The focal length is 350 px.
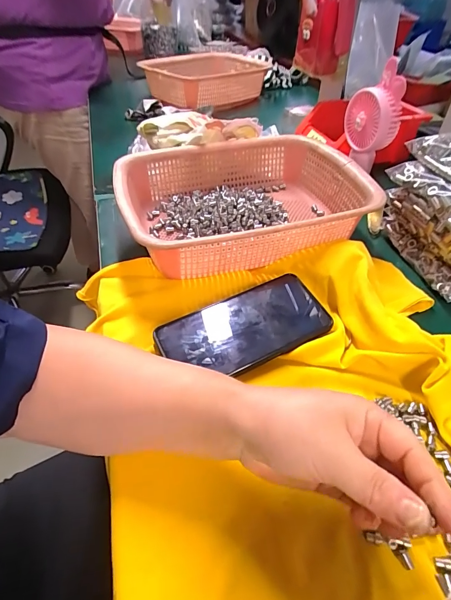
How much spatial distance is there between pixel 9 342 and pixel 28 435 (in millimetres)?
72

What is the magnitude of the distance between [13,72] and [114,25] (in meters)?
0.619

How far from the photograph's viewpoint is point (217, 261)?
368 mm

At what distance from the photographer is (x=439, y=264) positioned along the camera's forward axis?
39.2 cm

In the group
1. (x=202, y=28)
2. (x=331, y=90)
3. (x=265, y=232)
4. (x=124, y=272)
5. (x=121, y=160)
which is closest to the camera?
(x=265, y=232)

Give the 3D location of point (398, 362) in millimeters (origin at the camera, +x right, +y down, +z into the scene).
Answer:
(152, 56, 306)

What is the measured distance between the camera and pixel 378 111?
0.438 metres

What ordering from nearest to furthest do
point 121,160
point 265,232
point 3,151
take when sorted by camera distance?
1. point 265,232
2. point 121,160
3. point 3,151

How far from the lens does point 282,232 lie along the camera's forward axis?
1.172 ft

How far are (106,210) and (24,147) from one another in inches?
32.44

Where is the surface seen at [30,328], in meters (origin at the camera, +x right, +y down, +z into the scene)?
(-0.141, 0.021, 0.252)

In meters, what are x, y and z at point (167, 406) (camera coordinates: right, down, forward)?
(-0.037, 0.068, 0.220)

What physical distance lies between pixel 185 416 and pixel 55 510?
0.303 m

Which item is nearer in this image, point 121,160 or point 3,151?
point 121,160

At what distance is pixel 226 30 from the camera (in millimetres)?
1469

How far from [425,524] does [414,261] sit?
1.070 feet

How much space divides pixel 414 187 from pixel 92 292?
1.261 feet

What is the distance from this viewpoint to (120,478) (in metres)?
0.248

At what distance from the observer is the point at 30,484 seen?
42.6 centimetres

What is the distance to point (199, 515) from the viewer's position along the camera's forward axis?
23.2 cm

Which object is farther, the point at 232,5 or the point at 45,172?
the point at 232,5

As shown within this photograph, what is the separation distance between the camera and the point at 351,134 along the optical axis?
49.7cm

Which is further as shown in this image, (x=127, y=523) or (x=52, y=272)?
(x=52, y=272)
